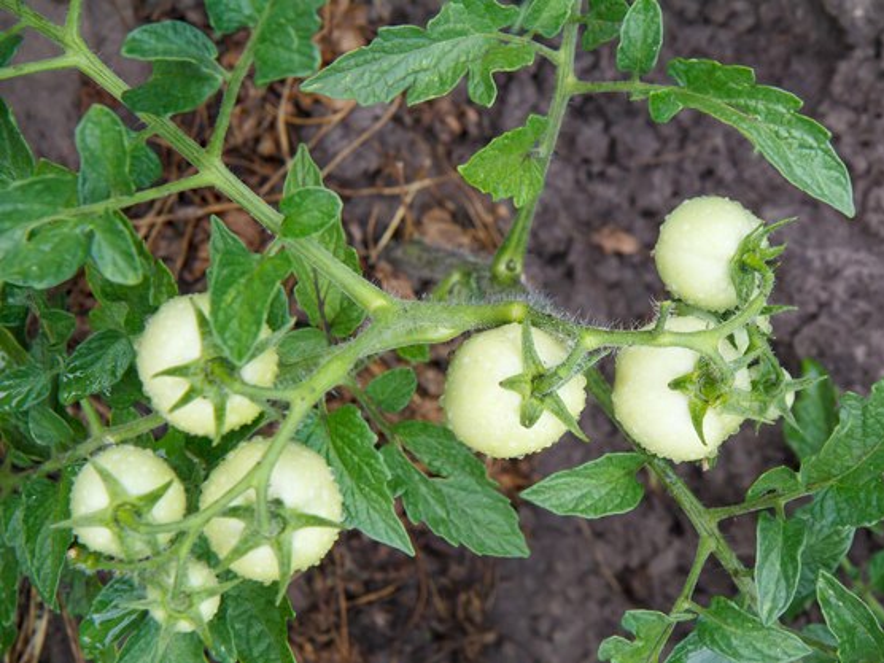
Between the tomato calyx located at 272,535 and the hairy stem located at 681,496, the one that comes first in depth is the tomato calyx.
From the viewpoint of this photo, the unripe tomato located at 283,488 is 46.3cm away.
The direct distance between the green leaf located at 765,126 and the surface at 113,177 works out to 19.5cm.
The straight-line distance between the surface at 423,500 and the tomato calyx located at 272,535 is 11.5cm.
Measured from the camera, the green leaf located at 765,126 is 50.6cm away.
The z-distance from the camera to the green tomato located at 668,404 is 50.7cm.
From the lens, the surface at 113,177 is about 45.9cm away.
The cluster of green tomatoes lies at roughly 50.7cm from the camera.
